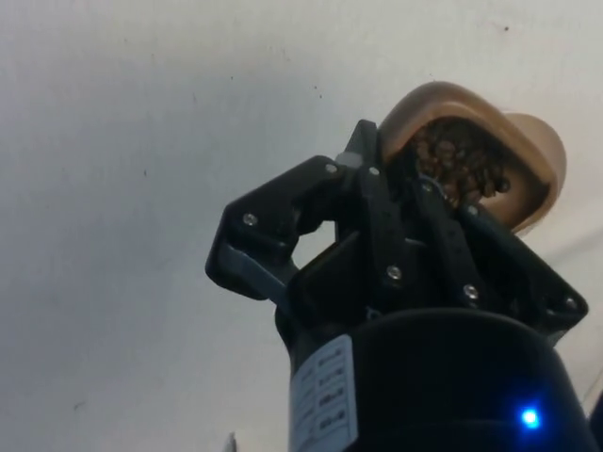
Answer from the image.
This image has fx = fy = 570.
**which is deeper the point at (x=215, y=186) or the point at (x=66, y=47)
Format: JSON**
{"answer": "point at (x=215, y=186)"}

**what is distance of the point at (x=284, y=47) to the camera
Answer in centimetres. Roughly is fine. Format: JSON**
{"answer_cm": 42}

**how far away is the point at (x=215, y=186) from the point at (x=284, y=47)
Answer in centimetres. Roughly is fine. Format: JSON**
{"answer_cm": 12}

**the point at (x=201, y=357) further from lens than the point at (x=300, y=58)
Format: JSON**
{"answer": true}

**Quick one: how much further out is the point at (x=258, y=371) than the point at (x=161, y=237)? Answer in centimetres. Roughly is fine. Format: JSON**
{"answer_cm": 9}

